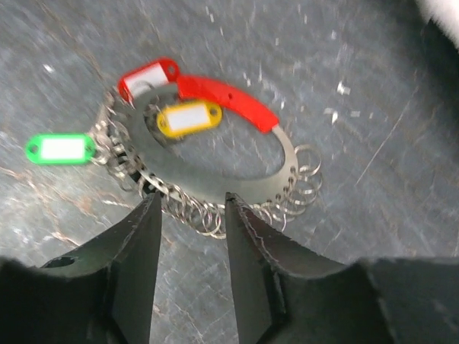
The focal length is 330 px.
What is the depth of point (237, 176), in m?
0.242
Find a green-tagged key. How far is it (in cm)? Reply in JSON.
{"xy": [53, 149], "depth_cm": 23.1}
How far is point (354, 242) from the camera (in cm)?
24.1
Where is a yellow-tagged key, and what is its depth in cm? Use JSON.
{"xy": [185, 119], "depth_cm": 24.0}
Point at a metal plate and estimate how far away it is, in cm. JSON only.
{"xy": [203, 184], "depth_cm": 23.7}
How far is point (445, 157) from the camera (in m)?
0.257
